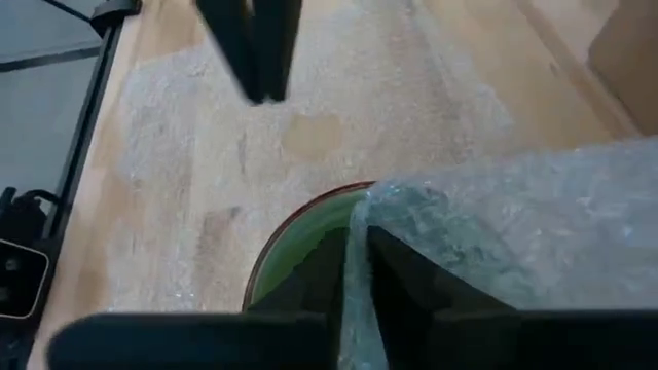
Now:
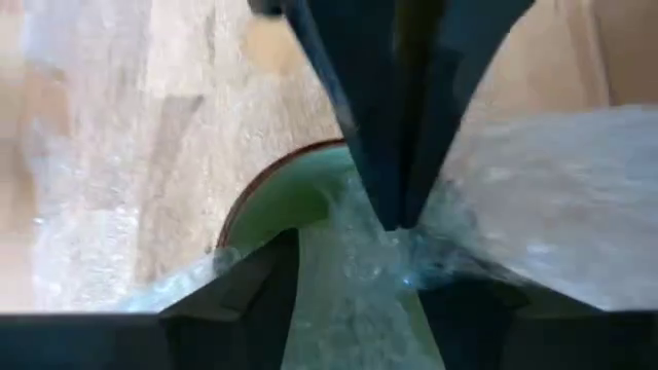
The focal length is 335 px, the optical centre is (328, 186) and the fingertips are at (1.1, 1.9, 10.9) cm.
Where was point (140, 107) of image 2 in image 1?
[185, 227]
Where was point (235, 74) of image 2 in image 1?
[278, 168]
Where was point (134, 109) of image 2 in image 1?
[180, 229]
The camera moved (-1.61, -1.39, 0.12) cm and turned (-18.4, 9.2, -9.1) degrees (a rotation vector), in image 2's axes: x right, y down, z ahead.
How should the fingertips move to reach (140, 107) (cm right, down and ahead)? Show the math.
Same point in image 1: (185, 227)
Lens distortion: small
Without the rotation = (185, 227) rotated by (18.4, -9.2, 9.1) degrees = (115, 86)
Parallax in x = 115 − 140 = -25 px
Pixels from centre = 115 − 328 = -213 px
Depth = (focal length × move right − pixels from centre × move ahead) / parallax = (335 × (-1.61) − (-213) × 0.12) / (-25) = (-539.35 − (-25.56)) / (-25) = -513.79 / (-25) = 20.6 cm
Right of the camera = (x − centre x) × depth / focal length = (140 − 328) × 20.6 / 335 = -11.6 cm
Down from the camera = (y − centre y) × depth / focal length = (107 − 186) × 20.6 / 335 = -4.9 cm
Offset = (right, down, depth) − fingertips = (-11.6, -4.9, 20.6) − (1.1, 1.9, 10.9) = (-12.7, -6.8, 9.7) cm
Would closing now pinch that exact spot? no
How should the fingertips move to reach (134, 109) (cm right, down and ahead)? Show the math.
Same point in image 1: (180, 229)
Lens distortion: small
Without the rotation = (180, 229) rotated by (18.4, -9.2, 9.1) degrees = (109, 88)
Parallax in x = 109 − 134 = -25 px
Pixels from centre = 109 − 328 = -219 px
Depth = (focal length × move right − pixels from centre × move ahead) / parallax = (335 × (-1.61) − (-219) × 0.12) / (-25) = (-539.35 − (-26.28)) / (-25) = -513.07 / (-25) = 20.5 cm
Right of the camera ≈ -12.0 cm
Down from the camera ≈ -4.8 cm
Offset = (right, down, depth) − fingertips = (-12.0, -4.8, 20.5) − (1.1, 1.9, 10.9) = (-13.1, -6.7, 9.6) cm
Would closing now pinch that exact spot? no
